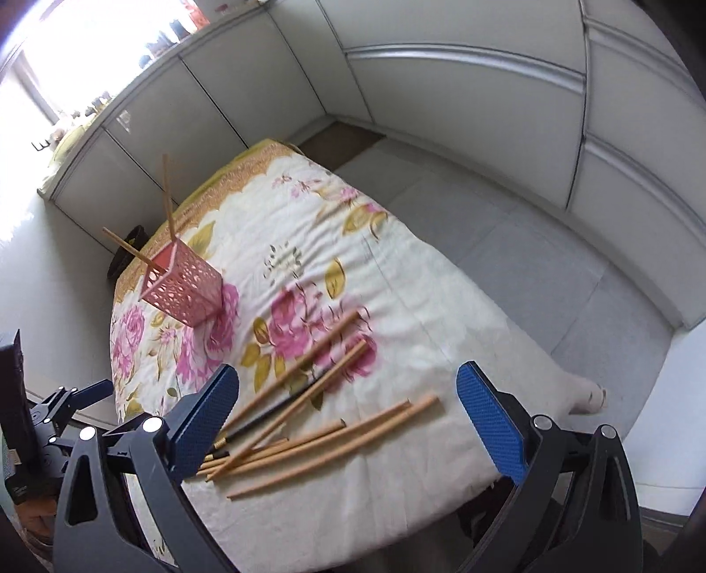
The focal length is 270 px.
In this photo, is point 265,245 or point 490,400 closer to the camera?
point 490,400

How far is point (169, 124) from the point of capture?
29.99 inches

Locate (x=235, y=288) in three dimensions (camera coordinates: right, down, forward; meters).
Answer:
(-0.158, -0.004, 0.360)

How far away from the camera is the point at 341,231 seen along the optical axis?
1.072 ft

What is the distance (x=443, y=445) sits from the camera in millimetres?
176

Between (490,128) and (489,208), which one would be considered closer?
(490,128)

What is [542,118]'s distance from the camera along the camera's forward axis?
1.108 feet

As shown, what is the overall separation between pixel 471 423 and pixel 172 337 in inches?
16.83

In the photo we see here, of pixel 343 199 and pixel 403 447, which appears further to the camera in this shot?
pixel 343 199

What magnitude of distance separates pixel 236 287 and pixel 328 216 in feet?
0.53

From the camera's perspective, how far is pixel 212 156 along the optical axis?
0.97 metres

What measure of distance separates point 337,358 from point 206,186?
583 millimetres

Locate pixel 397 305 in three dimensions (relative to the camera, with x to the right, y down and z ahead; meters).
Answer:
(0.046, 0.013, 0.250)

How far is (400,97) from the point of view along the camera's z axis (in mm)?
644

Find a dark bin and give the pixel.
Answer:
(128, 251)

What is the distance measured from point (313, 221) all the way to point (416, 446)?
294 millimetres

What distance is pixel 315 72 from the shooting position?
86.6 cm

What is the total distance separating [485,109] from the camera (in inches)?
17.58
